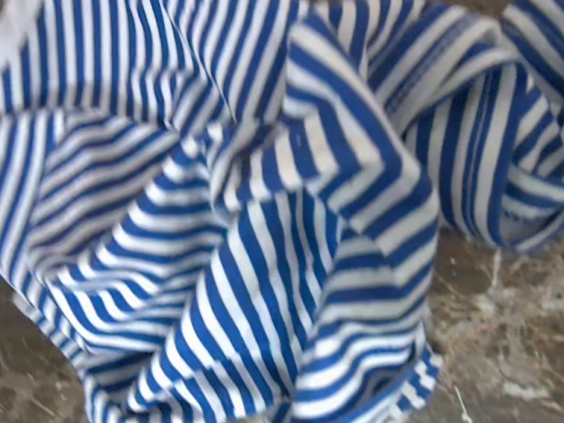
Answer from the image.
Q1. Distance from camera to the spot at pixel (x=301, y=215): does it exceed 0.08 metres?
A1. yep

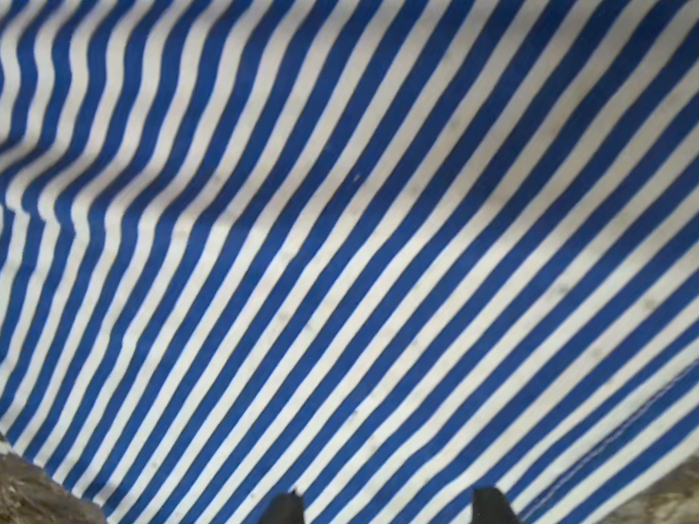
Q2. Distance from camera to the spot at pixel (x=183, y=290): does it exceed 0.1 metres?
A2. yep

